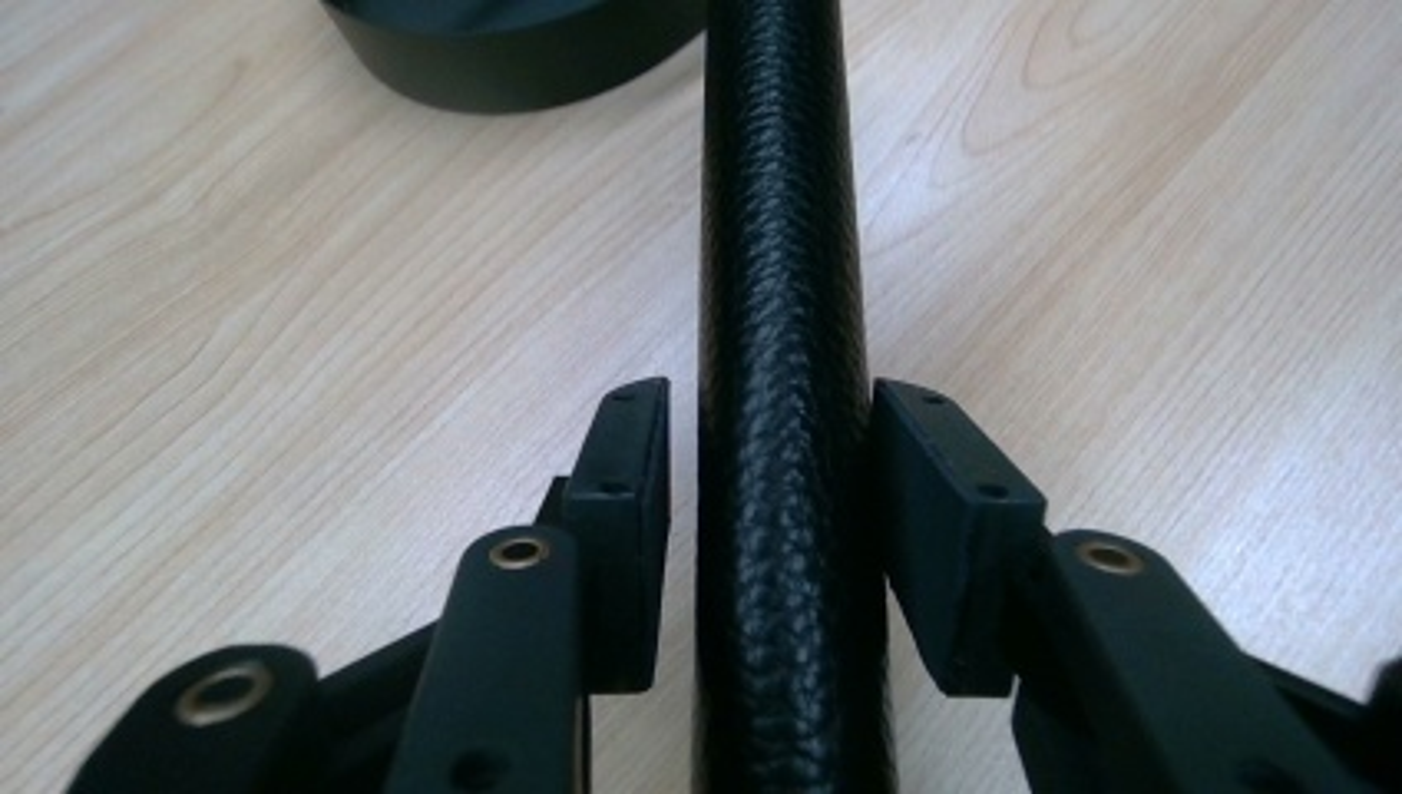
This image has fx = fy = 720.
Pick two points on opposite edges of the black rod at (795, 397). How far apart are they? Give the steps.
Real size ~ 2.3 cm
Edge pixels: (702, 397), (867, 397)
Size in the image = 867 - 702 = 165 px
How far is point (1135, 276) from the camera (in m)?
0.180
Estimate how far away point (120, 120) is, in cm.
25.3
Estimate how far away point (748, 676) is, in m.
0.080
